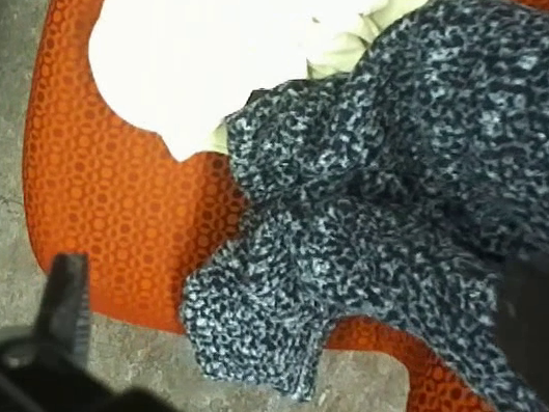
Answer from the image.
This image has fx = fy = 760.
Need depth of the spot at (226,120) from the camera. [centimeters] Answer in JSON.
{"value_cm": 77.5}
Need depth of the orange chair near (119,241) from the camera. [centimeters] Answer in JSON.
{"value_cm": 84.8}
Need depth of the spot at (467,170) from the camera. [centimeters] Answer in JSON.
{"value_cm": 62.2}
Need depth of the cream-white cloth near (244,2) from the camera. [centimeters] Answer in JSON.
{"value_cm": 67.8}
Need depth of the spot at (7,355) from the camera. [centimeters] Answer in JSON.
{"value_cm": 11.0}
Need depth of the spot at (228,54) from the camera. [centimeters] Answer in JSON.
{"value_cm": 71.2}
